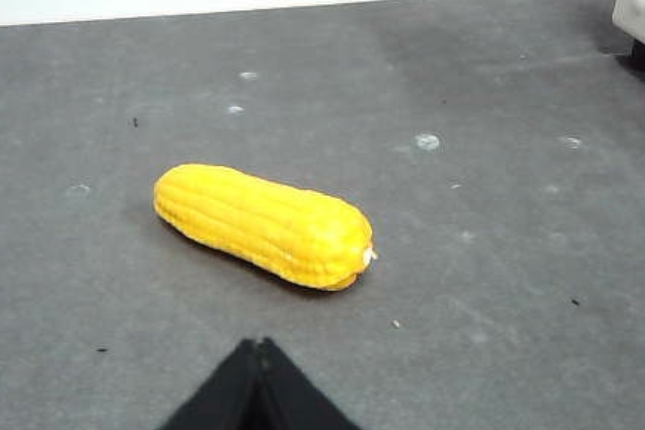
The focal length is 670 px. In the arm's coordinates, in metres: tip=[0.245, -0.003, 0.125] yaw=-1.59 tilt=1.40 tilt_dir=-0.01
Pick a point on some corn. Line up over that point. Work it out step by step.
Corn: at (266, 224)
Spot straight below the gripper: below the picture
Error right in the picture: about 0.001 m
Error up in the picture: about 0.183 m
Picture right, in the arm's axes = (cos(yaw), sin(yaw)) = (cos(-1.59), sin(-1.59)) = (-0.019, -1.000)
Picture up, in the arm's axes = (-sin(yaw), cos(yaw)) = (1.000, -0.019)
Move = error right * picture right + error up * picture up = 0.001 * (-0.019, -1.000) + 0.183 * (1.000, -0.019) = (0.183, -0.004) m
New position = tip + move = (0.245, -0.003) + (0.183, -0.004) = (0.428, -0.007) m
Distance to move = sqrt(0.183^2 + (-0.004)^2) = 0.183 m
Lined up before moving (within 0.02 m)? 0.183 >= 0.02, so no
